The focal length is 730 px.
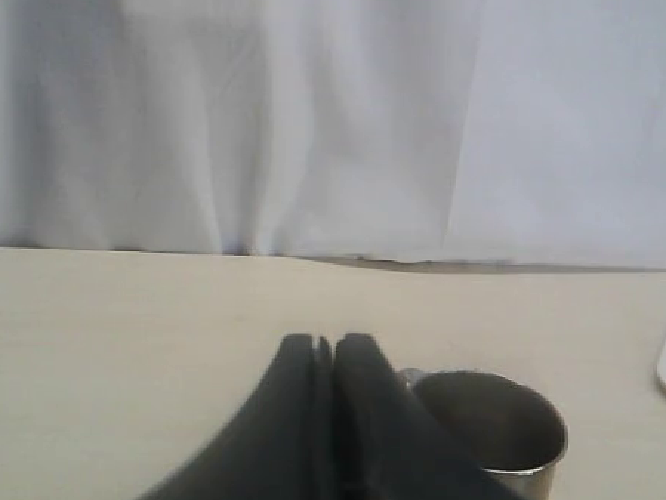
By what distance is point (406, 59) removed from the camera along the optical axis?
636 millimetres

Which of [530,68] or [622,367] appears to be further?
[530,68]

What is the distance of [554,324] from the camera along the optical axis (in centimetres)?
62.8

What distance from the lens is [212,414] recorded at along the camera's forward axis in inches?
18.76

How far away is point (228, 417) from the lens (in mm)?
474

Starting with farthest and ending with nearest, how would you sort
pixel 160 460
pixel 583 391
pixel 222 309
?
pixel 222 309 > pixel 583 391 > pixel 160 460

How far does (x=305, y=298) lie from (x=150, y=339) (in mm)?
141

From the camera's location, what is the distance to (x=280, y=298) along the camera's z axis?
2.061 feet

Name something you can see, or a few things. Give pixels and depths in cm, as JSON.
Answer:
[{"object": "empty mug", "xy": [496, 425], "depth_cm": 39.1}]

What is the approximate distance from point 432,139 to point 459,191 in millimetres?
58

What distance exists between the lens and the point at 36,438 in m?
0.443

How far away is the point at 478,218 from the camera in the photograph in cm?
70.0

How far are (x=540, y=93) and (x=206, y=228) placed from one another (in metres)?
0.333

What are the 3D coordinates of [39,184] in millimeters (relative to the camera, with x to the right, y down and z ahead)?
(-261, -59, 652)

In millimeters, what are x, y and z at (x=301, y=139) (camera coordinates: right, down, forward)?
(-29, -100, 656)

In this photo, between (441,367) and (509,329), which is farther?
(509,329)

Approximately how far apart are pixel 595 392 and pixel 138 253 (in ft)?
1.361

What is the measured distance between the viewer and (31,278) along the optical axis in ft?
2.047
